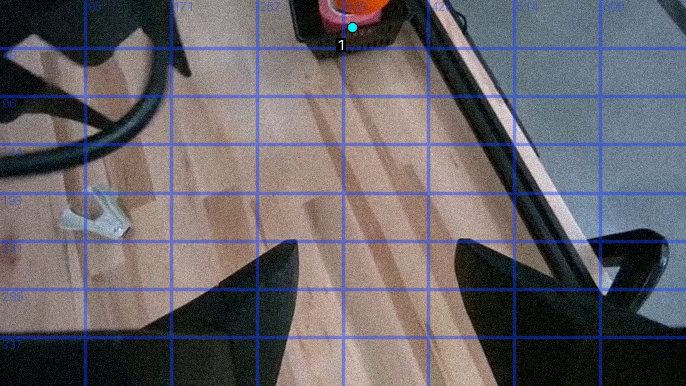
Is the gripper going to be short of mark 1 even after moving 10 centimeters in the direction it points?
yes
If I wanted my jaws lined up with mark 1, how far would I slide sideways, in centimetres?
left by 0.8 centimeters
